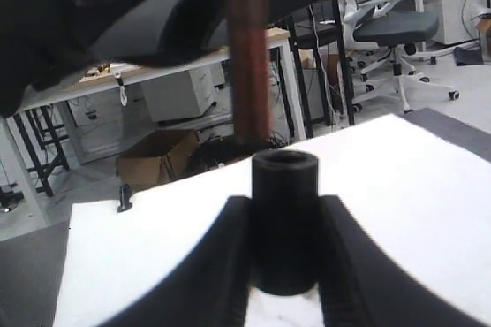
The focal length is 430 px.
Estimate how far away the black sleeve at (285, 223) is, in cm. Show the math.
True size ≈ 3.6 cm
Endpoints: (285, 149), (285, 295)
Size in pixels = 295 − 149 = 146 px
Distance from the camera = focal length × true size / size in pixels = 430 × 3.6 / 146 = 10.6 cm
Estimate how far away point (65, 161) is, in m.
2.736
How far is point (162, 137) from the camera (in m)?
2.269
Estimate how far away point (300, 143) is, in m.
0.803
